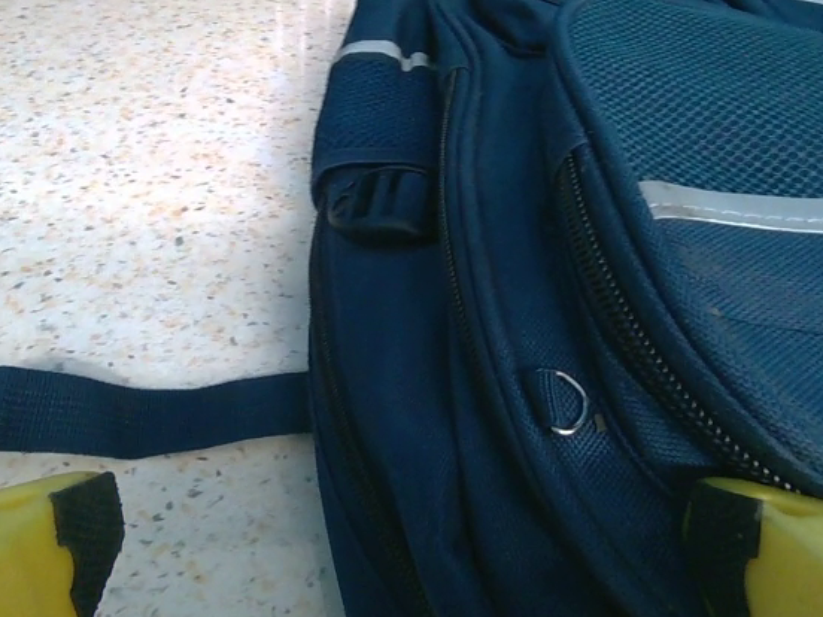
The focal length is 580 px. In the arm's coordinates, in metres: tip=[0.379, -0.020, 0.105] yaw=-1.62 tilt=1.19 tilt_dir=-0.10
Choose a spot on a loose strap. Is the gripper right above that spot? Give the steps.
Loose strap: at (123, 416)
Spot straight below the gripper: (363, 602)
Error right in the image ≈ -0.079 m
Error up in the image ≈ 0.056 m
Image right, in the arm's axes = (cos(yaw), sin(yaw)) = (cos(-1.62), sin(-1.62)) = (-0.049, -0.999)
Image up, in the arm's axes = (-sin(yaw), cos(yaw)) = (0.999, -0.049)
Move = error right × image right + error up × image up = -0.079 × (-0.049, -0.999) + 0.056 × (0.999, -0.049) = (0.060, 0.076) m
Goal = tip + move = (0.379, -0.020) + (0.060, 0.076) = (0.439, 0.056) m
Distance to move = √(0.060² + 0.076²) = 0.097 m
Lined up (within 0.02 m)? 0.097 ≥ 0.02, so no
